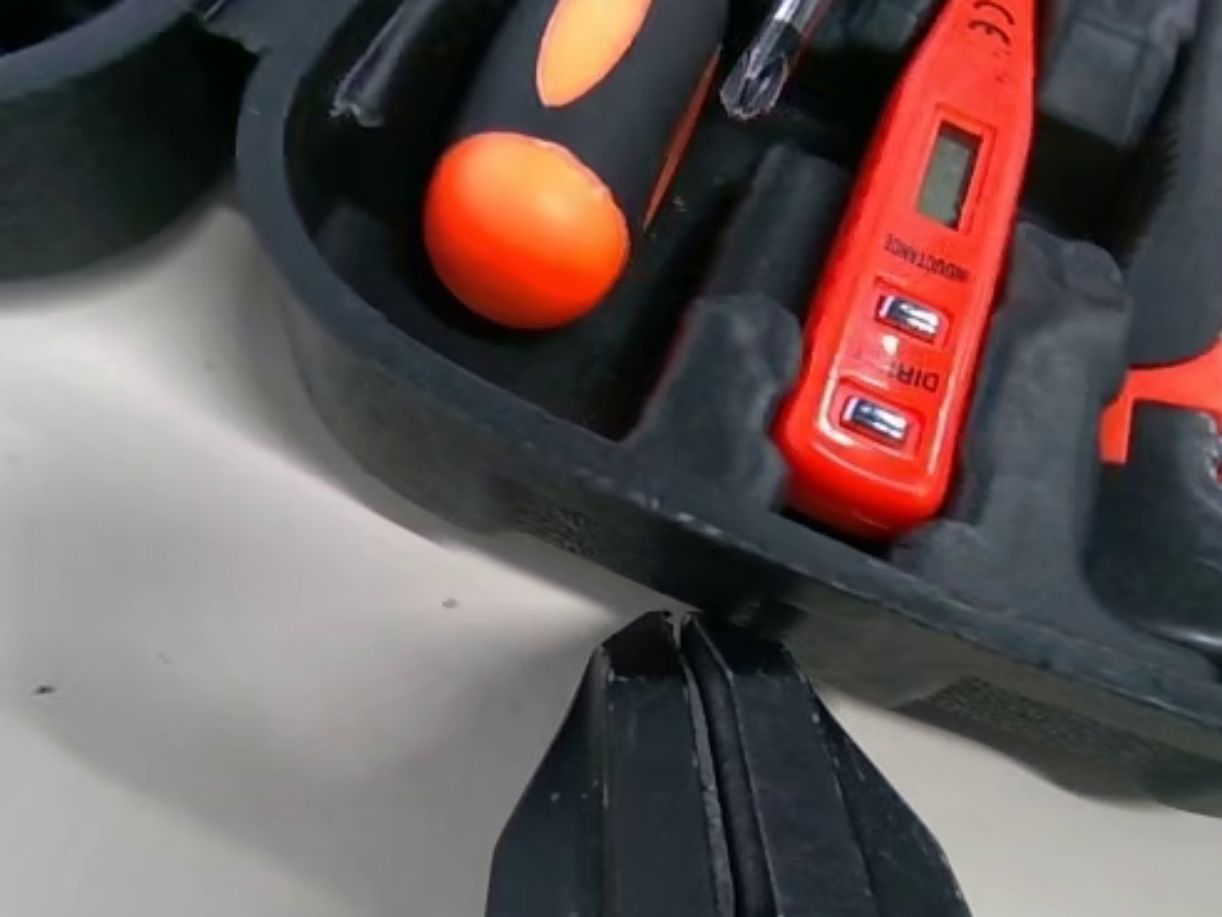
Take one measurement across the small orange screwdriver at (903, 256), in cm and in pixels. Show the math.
Real size ≈ 1.7 cm
Edge pixels: (835, 239), (1001, 282)
Size in the image = √((1001 - 835)² + (282 - 239)²) = 171 px
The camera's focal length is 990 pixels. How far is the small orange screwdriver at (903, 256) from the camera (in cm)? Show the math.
Distance from the camera = focal length · real size / size in the image = 990 · 1.7 / 171 = 9.8 cm
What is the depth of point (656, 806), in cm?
6.5
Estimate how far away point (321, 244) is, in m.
0.09
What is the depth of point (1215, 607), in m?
0.09
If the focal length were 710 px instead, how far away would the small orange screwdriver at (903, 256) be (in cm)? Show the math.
Distance from the camera = focal length · real size / size in the image = 710 · 1.7 / 171 = 7.1 cm
